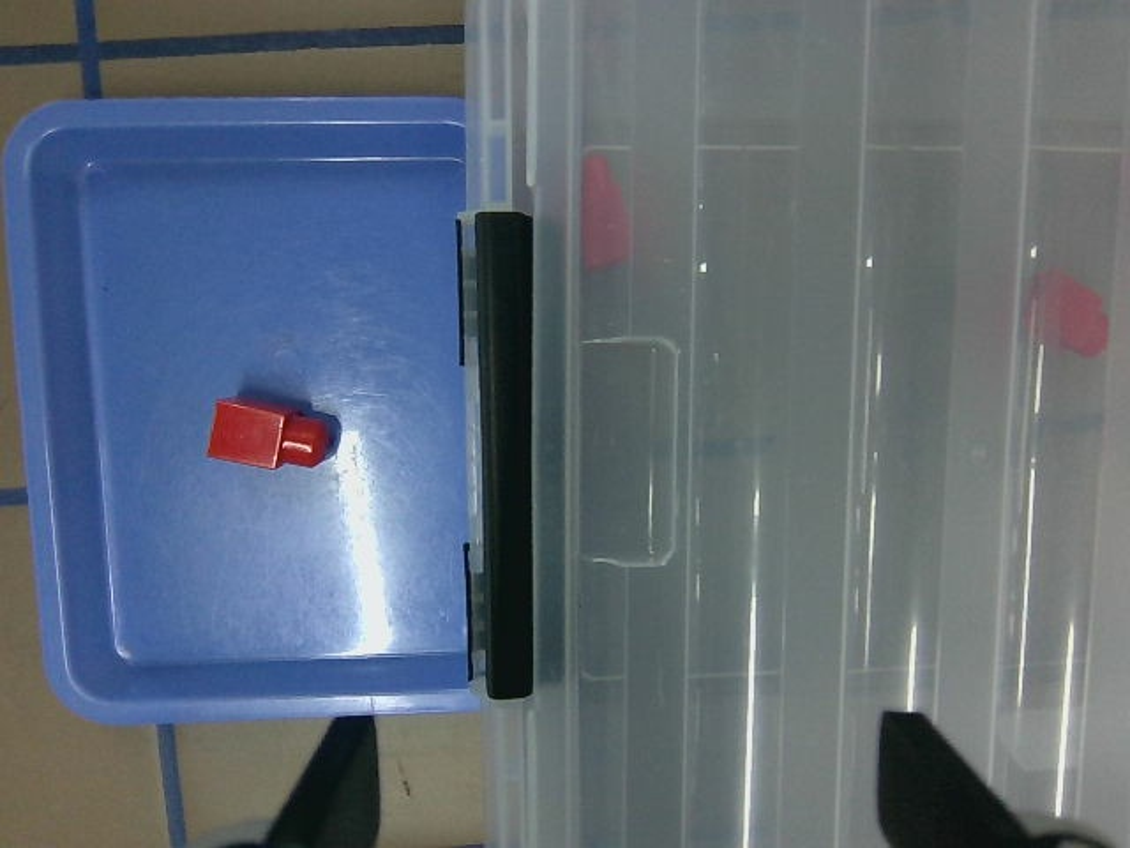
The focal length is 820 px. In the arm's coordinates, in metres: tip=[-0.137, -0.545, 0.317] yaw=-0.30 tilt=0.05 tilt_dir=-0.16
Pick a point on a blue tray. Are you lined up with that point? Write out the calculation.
Blue tray: pixel (209, 248)
Spot straight below the gripper: (566, 473)
Gap right in the image ≈ -0.195 m
Gap up in the image ≈ 0.130 m
Image right, in the arm's axes = (cos(yaw), sin(yaw)) = (cos(-0.30), sin(-0.30)) = (0.955, -0.296)
Image up, in the arm's axes = (-sin(yaw), cos(yaw)) = (0.296, 0.955)
Move = gap right × image right + gap up × image up = -0.195 × (0.955, -0.296) + 0.130 × (0.296, 0.955) = (-0.148, 0.182) m
New position = tip + move = (-0.137, -0.545) + (-0.148, 0.182) = (-0.285, -0.363) m
Distance to move = √((-0.148)² + 0.182²) = 0.235 m
Lined up (within 0.02 m)? 0.235 ≥ 0.02, so no
